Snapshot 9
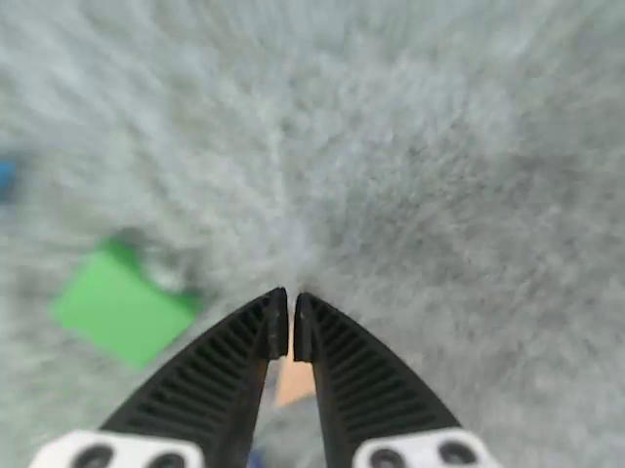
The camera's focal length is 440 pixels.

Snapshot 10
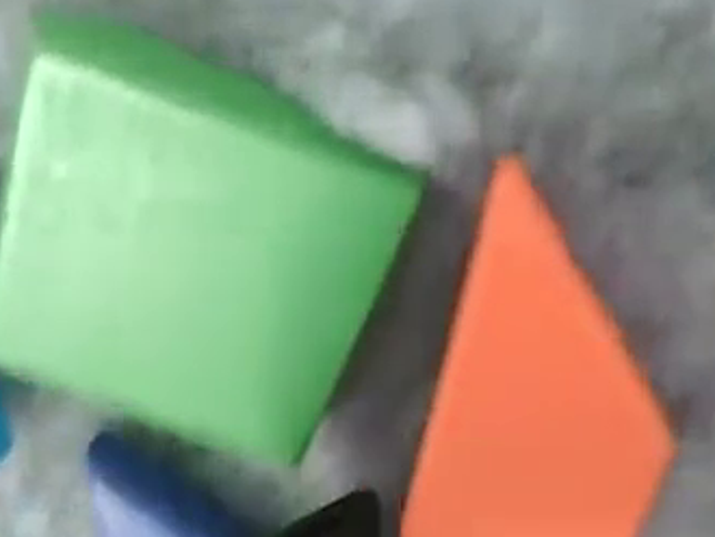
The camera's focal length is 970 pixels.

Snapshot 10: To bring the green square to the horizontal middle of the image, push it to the right.
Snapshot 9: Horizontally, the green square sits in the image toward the left.
